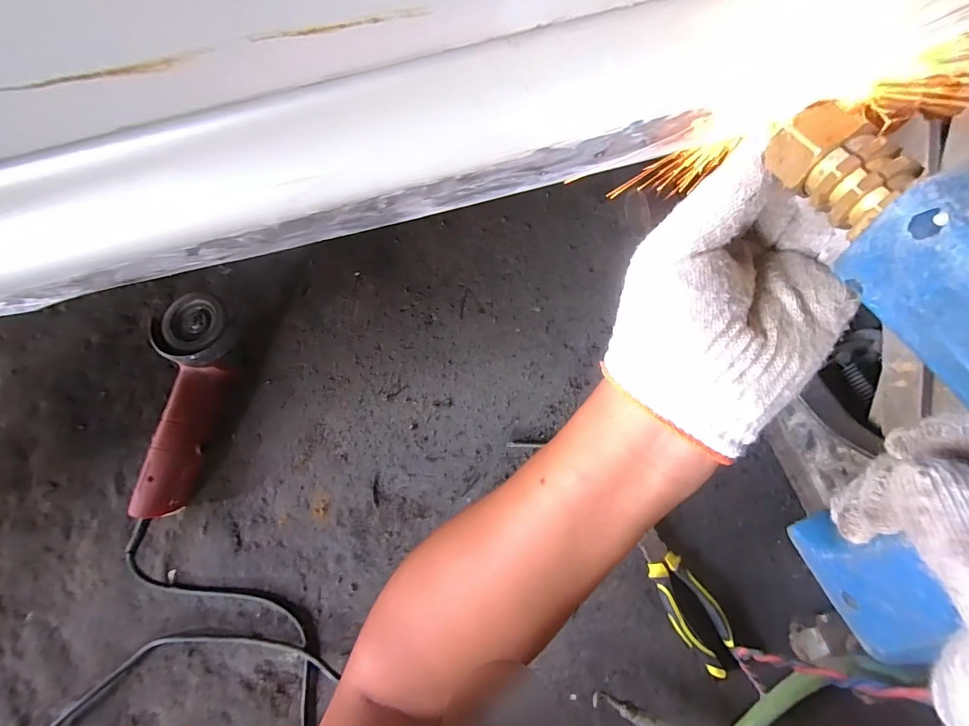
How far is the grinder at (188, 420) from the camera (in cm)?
55.6
